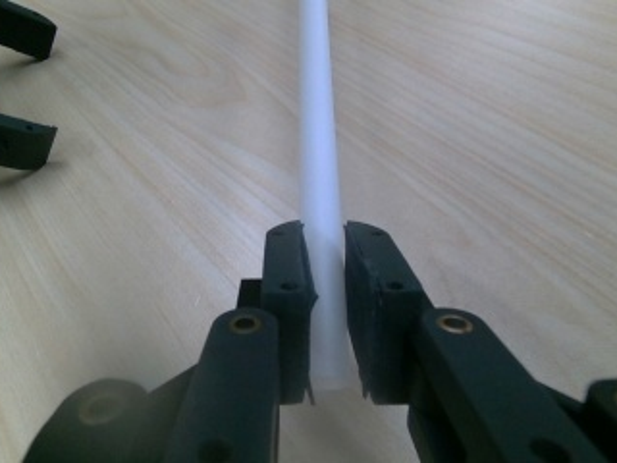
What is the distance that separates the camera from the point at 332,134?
154 millimetres

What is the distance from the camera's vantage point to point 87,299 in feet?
0.493

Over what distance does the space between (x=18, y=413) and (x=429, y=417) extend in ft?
0.433

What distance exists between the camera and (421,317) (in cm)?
7.4

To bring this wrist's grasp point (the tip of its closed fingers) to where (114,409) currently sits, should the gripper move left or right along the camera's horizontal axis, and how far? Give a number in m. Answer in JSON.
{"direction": "left", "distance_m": 0.029}

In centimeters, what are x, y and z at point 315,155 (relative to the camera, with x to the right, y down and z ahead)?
(0.2, -2.6, 14.1)

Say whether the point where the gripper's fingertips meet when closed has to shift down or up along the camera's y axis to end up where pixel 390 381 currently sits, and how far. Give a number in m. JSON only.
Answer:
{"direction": "down", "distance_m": 0.022}

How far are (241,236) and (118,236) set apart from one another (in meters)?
0.052

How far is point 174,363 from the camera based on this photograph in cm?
13.4

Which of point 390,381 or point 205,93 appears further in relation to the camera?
point 205,93

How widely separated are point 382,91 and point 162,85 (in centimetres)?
11.4

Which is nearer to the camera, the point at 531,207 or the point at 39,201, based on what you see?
the point at 531,207

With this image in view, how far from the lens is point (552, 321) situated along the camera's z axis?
13.2 cm

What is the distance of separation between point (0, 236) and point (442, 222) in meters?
0.180

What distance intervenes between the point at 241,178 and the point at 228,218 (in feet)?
0.068

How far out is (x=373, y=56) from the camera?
8.27 inches

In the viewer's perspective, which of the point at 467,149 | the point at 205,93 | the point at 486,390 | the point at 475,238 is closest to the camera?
the point at 486,390

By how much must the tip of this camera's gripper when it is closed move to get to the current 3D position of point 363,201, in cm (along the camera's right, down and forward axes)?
(1.8, -1.8, 5.0)

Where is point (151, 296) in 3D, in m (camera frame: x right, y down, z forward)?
(-0.057, 0.023, 0.149)

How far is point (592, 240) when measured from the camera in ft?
0.476

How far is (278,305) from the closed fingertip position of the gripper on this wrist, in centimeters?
3.8

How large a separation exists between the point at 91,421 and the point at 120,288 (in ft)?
0.355

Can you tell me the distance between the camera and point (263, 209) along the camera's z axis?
166mm

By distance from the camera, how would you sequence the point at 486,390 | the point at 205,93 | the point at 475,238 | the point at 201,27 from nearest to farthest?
the point at 486,390 < the point at 475,238 < the point at 205,93 < the point at 201,27

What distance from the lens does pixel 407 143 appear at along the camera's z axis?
6.95 inches

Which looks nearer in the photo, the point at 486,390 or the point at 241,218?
the point at 486,390

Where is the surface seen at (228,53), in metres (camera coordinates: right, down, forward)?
(-0.044, -0.097, 0.226)
